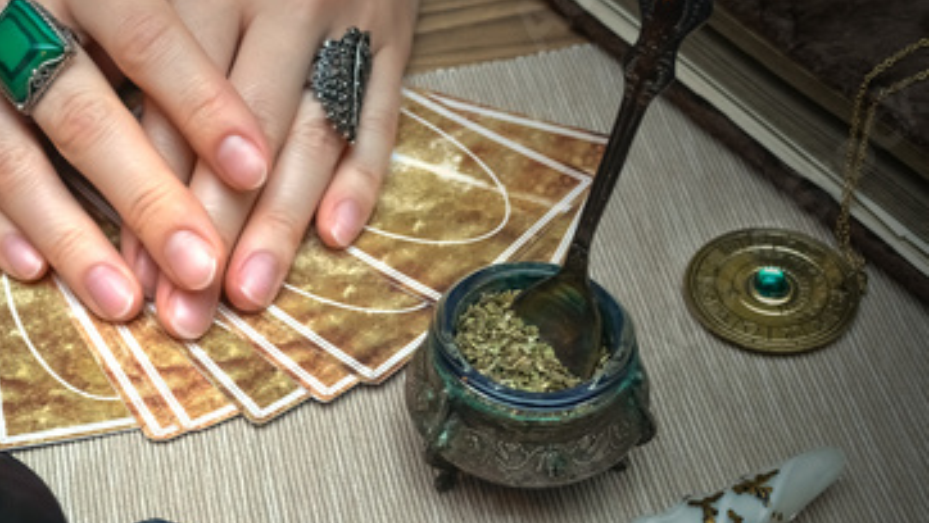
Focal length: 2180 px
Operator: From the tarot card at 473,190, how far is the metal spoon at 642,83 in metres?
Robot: 0.117 metres
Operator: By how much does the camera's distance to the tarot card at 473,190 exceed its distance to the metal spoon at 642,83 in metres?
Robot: 0.113 metres
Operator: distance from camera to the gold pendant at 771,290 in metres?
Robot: 0.543 metres
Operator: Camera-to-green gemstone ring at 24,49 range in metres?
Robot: 0.534 metres
